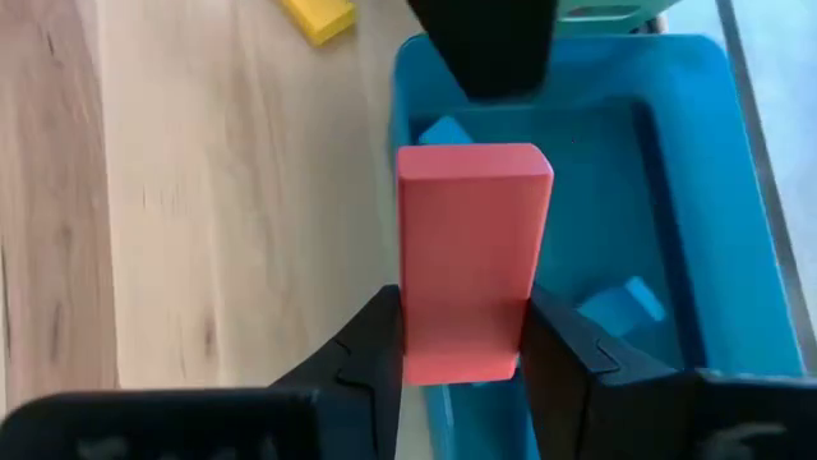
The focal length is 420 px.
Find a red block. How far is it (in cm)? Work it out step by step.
Location: (471, 243)
Edges: (400, 266), (538, 261)
Span in pixels = sqrt((538 - 400)^2 + (266 - 261)^2) = 138 px
Real span: about 2.8 cm
Distance = focal length * real span / span in pixels = 420 * 2.8 / 138 = 8.5 cm
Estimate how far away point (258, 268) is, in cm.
21.8
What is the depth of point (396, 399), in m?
0.08
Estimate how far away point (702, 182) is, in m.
0.24
